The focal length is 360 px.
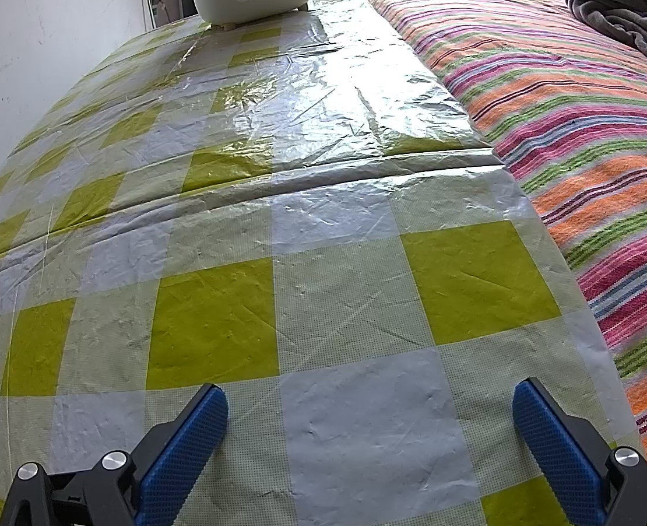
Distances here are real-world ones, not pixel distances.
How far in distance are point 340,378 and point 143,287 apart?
103 mm

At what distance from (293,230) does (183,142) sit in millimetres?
137

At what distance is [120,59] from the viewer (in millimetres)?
517

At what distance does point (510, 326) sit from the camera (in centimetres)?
12.0

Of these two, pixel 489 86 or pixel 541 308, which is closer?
pixel 541 308

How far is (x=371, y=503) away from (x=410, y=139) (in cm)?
19.1

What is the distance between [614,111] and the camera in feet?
0.70

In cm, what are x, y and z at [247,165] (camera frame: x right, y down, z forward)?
(-4.6, -5.8, 20.5)

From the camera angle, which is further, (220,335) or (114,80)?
(114,80)

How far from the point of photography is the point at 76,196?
0.22m

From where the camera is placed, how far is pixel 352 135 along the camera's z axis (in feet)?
0.70

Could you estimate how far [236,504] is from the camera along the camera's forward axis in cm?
9.3

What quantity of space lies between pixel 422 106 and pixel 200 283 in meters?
0.19

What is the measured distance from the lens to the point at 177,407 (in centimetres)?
11.6

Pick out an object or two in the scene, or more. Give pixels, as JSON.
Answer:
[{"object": "crumpled dark blanket", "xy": [644, 27]}]

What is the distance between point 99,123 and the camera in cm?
30.9

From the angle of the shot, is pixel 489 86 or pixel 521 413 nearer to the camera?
pixel 521 413

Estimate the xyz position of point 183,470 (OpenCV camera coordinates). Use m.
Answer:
(-0.040, 0.055, 0.080)
